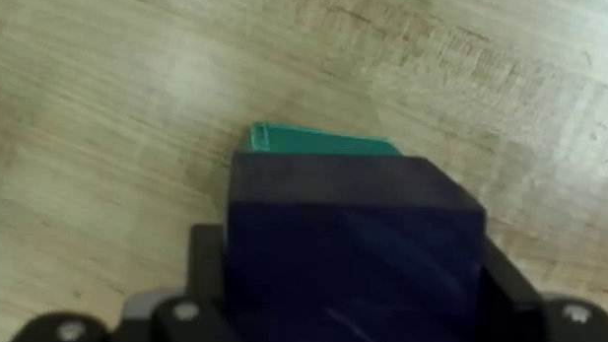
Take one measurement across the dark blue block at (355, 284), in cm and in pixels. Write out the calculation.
Actual span ≈ 5.0 cm
Edge pixels: (224, 267), (477, 301)
Span in pixels = √((477 - 224)² + (301 - 267)²) = 255 px
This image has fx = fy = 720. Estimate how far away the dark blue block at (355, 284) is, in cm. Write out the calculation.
Distance from the camera = focal length × actual span / span in pixels = 720 × 5.0 / 255 = 14.1 cm
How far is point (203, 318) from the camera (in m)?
0.12
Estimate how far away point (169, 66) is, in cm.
23.1
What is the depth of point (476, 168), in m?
0.24
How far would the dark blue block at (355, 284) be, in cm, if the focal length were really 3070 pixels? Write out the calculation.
Distance from the camera = focal length × actual span / span in pixels = 3070 × 5.0 / 255 = 60.2 cm
